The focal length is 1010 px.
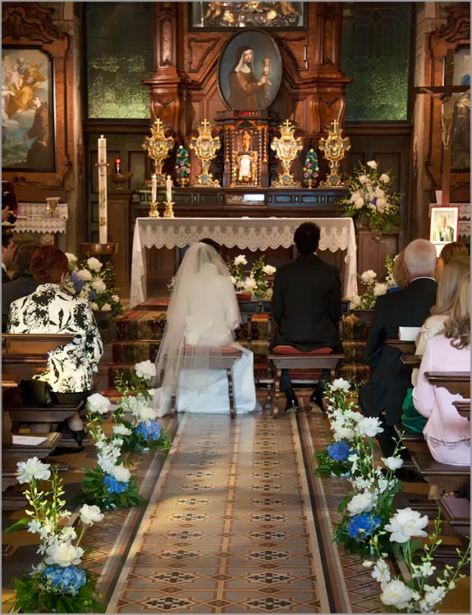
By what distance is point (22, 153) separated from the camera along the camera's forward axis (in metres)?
17.0

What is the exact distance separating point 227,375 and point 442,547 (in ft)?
12.8

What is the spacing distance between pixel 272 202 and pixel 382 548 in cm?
1064

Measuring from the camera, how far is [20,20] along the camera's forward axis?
16.8m

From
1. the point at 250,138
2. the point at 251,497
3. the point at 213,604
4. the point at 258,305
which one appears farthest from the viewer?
the point at 250,138

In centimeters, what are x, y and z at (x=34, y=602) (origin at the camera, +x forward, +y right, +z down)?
(438, -87, 128)

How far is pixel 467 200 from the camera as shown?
53.8ft

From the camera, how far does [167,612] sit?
448 centimetres

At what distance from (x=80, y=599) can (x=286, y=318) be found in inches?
186

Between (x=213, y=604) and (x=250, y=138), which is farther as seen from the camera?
(x=250, y=138)

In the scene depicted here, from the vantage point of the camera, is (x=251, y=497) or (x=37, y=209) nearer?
(x=251, y=497)

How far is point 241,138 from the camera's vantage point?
15.6 m

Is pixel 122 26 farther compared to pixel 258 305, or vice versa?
pixel 122 26

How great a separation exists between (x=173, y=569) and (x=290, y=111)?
1216cm

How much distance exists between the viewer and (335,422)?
637 centimetres

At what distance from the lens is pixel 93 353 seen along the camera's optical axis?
726cm

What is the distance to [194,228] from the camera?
1289 cm

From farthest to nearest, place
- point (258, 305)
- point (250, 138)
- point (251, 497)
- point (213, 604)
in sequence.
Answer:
point (250, 138), point (258, 305), point (251, 497), point (213, 604)

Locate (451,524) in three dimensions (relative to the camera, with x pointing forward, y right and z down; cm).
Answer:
(455, 97, 98)

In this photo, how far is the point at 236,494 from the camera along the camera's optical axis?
6387mm

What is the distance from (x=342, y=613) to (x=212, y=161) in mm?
12203

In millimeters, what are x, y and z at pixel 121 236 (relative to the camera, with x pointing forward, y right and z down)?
(17047, -1918, -1194)

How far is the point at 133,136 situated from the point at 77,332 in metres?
11.1
